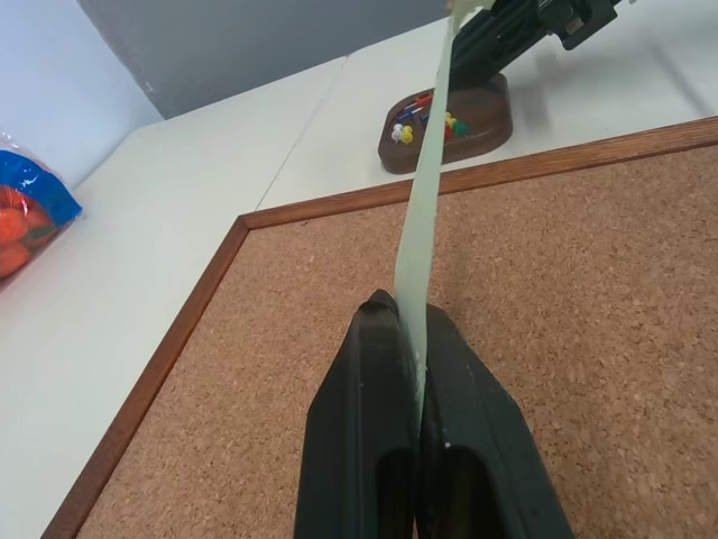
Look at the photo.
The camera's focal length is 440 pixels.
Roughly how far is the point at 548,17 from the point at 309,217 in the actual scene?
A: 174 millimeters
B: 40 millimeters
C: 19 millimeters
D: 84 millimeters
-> A
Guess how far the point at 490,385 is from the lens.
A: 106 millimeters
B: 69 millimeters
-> B
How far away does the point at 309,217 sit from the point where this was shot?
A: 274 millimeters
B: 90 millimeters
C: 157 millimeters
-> A
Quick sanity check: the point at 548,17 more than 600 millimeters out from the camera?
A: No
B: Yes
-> A
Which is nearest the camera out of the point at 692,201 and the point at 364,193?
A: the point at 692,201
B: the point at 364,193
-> A
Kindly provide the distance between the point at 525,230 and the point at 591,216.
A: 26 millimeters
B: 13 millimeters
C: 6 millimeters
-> A
